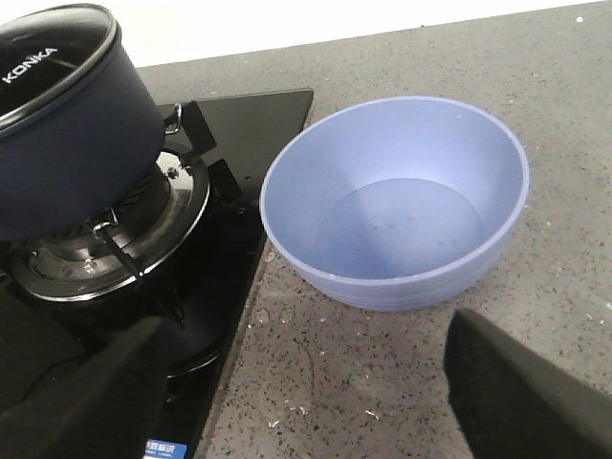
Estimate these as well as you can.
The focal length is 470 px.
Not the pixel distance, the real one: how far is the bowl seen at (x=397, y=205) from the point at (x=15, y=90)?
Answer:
around 10 inches
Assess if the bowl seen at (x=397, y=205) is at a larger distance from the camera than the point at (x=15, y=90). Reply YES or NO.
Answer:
YES
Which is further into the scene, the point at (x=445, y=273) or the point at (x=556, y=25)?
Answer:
the point at (x=556, y=25)
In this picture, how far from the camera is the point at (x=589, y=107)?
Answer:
around 14 inches
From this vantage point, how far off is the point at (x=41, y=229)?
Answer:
around 12 inches
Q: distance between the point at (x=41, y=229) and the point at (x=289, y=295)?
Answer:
around 7 inches
